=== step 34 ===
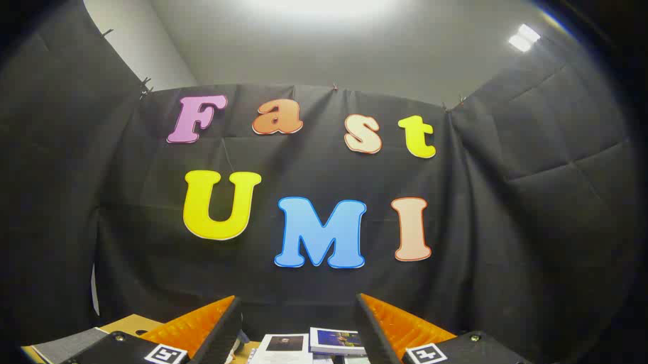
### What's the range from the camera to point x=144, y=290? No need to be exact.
67 cm.

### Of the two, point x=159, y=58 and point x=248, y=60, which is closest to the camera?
Point x=159, y=58.

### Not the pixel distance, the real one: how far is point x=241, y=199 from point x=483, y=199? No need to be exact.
103 cm.

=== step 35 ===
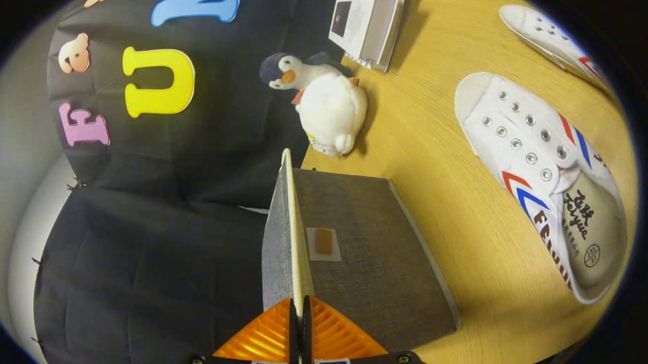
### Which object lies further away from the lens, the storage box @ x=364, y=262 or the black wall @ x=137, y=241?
The black wall.

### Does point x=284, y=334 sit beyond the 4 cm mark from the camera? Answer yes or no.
Yes.

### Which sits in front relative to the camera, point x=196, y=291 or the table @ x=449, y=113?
The table @ x=449, y=113.

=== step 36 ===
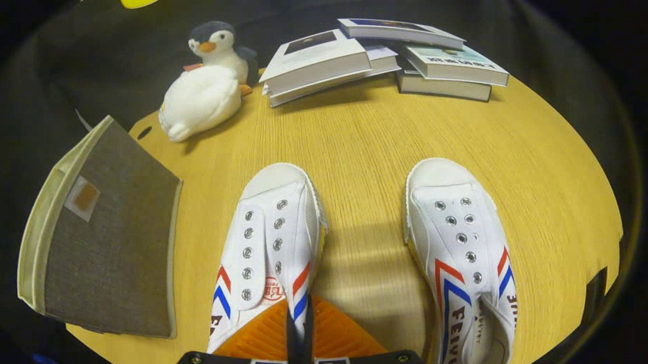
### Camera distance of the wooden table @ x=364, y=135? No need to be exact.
31 cm.

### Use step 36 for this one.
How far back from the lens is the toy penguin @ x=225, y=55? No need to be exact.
40 cm.

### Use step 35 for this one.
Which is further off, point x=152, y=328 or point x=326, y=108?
Point x=152, y=328.

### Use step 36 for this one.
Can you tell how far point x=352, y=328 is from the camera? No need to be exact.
9 cm.

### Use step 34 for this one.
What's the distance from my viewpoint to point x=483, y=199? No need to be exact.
83 cm.

